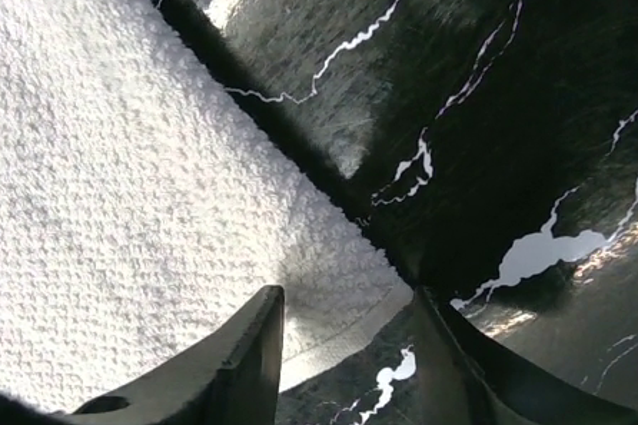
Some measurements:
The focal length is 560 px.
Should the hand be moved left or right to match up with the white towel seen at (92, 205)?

left

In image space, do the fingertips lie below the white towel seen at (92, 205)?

yes

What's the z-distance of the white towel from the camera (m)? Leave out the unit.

0.169

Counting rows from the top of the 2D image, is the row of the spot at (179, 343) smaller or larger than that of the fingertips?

larger

